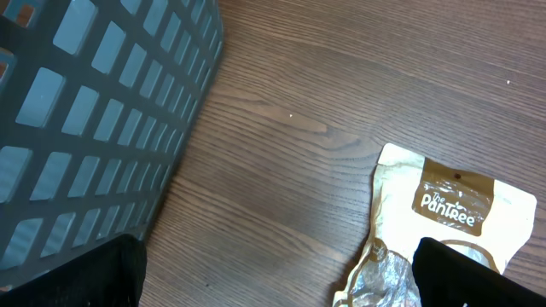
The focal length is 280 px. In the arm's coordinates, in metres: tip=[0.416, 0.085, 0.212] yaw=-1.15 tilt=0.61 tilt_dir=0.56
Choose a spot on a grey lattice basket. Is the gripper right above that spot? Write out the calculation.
Grey lattice basket: pixel (108, 60)
Where the gripper would land: (291, 212)
Error right in the picture: about -0.093 m
Error up in the picture: about 0.090 m
Picture right, in the arm's axes = (cos(yaw), sin(yaw)) = (cos(-1.15), sin(-1.15)) = (0.408, -0.913)
Picture up, in the arm's axes = (-sin(yaw), cos(yaw)) = (0.913, 0.408)
Move = error right * picture right + error up * picture up = -0.093 * (0.408, -0.913) + 0.090 * (0.913, 0.408) = (0.044, 0.122) m
Target = tip + move = (0.416, 0.085) + (0.044, 0.122) = (0.460, 0.207) m
Distance to move = sqrt(0.044^2 + 0.122^2) = 0.130 m
Lined up (within 0.02 m)? 0.130 >= 0.02, so no
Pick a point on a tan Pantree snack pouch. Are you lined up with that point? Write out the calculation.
Tan Pantree snack pouch: pixel (437, 201)
Where the gripper would land: (291, 212)
Error right in the picture: about 0.147 m
Error up in the picture: about 0.014 m
Picture right, in the arm's axes = (cos(yaw), sin(yaw)) = (cos(-1.15), sin(-1.15)) = (0.408, -0.913)
Picture up, in the arm's axes = (-sin(yaw), cos(yaw)) = (0.913, 0.408)
Move = error right * picture right + error up * picture up = 0.147 * (0.408, -0.913) + 0.014 * (0.913, 0.408) = (0.073, -0.128) m
Target = tip + move = (0.416, 0.085) + (0.073, -0.128) = (0.489, -0.043) m
Distance to move = sqrt(0.073^2 + (-0.128)^2) = 0.147 m
Lined up (within 0.02 m)? 0.147 >= 0.02, so no
